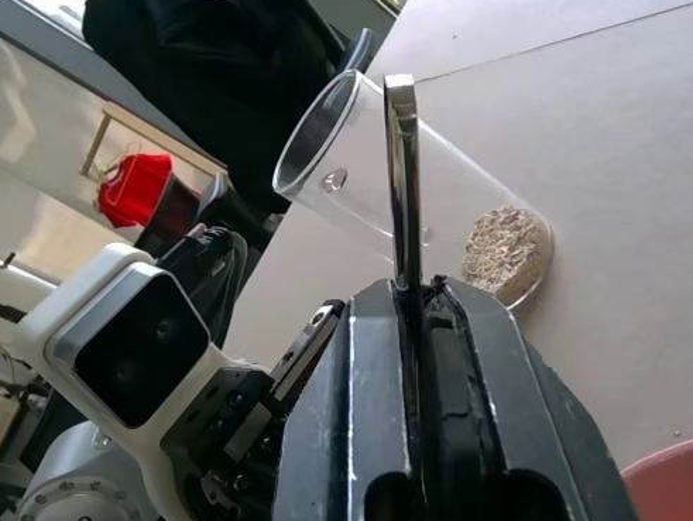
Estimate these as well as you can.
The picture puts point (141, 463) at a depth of 19.2 centimeters.
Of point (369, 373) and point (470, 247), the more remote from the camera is point (470, 247).
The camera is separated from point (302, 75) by 89.8 centimeters.
